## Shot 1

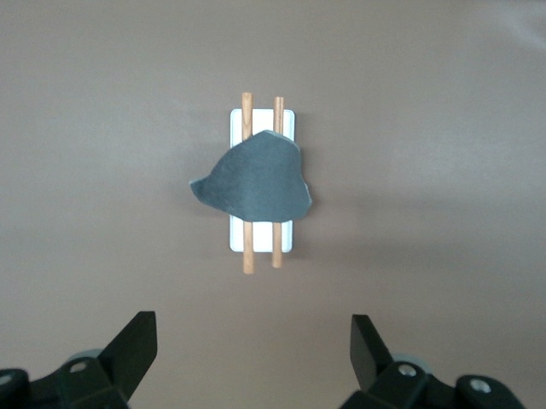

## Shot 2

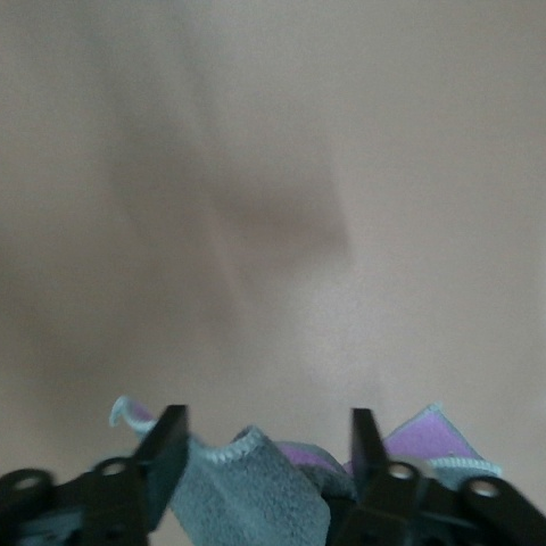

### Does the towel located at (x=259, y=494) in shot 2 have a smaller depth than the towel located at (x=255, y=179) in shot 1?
yep

